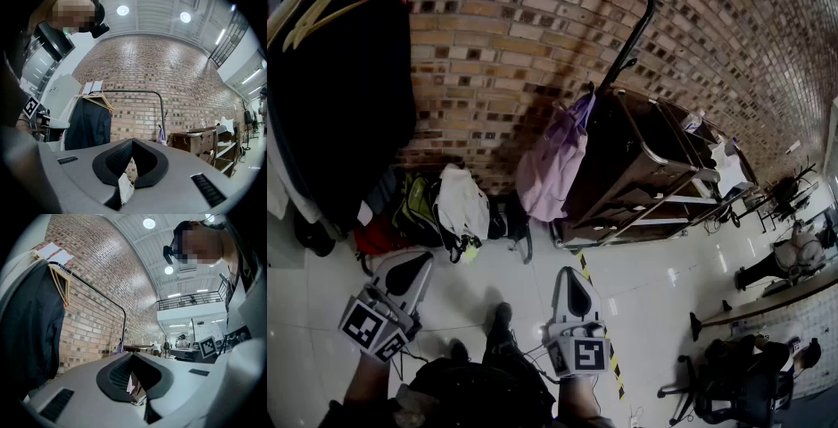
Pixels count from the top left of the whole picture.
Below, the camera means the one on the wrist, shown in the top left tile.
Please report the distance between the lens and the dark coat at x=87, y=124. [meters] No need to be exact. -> Looks like 0.56 m.
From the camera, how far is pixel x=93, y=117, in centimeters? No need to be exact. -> Approximately 63 cm.
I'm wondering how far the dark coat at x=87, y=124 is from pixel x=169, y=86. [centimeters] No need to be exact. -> 131 cm or so.
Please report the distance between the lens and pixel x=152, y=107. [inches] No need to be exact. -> I'd say 36 in.
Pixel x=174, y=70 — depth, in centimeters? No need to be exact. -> 113 cm or so.
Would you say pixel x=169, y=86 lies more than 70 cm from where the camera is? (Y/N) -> Y
